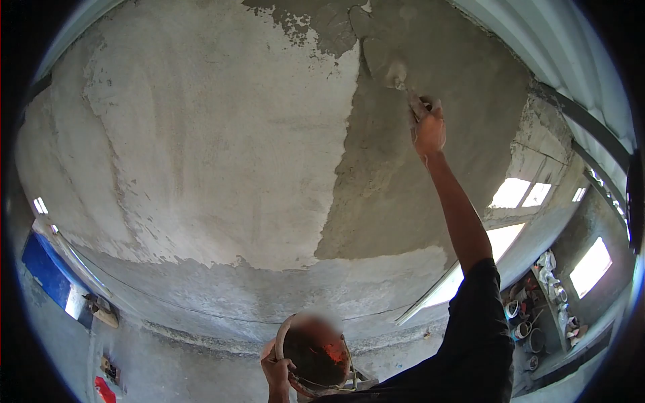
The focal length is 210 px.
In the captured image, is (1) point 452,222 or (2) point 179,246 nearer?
(1) point 452,222

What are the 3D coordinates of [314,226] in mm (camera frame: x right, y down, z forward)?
(-42, 95, 765)

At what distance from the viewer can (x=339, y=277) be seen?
3.434 feet

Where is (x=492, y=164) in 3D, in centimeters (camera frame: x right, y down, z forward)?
(69.8, -15.5, 65.0)

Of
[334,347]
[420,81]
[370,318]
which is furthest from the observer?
[370,318]

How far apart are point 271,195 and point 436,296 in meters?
1.465

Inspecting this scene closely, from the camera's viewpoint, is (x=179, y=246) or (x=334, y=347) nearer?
(x=334, y=347)

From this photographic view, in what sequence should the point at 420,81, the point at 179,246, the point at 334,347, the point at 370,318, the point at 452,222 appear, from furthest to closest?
the point at 370,318 → the point at 179,246 → the point at 334,347 → the point at 420,81 → the point at 452,222

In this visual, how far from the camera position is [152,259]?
32.50 inches

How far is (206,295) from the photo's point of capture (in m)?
1.098

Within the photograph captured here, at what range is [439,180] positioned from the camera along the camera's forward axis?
13.87 inches

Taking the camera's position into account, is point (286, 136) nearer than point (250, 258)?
Yes

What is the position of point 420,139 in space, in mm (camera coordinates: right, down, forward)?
(184, -121, 361)

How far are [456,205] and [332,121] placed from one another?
36.2 cm

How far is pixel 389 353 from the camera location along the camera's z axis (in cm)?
205.1

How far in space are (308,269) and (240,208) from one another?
460 millimetres

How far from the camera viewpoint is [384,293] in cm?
126.0

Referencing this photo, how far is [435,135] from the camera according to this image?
33.9cm

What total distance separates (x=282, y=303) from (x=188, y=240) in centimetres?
73.5

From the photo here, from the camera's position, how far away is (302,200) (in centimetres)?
67.6

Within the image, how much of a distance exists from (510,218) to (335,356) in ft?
4.292

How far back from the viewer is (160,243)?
2.423ft

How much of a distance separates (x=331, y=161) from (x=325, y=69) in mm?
265
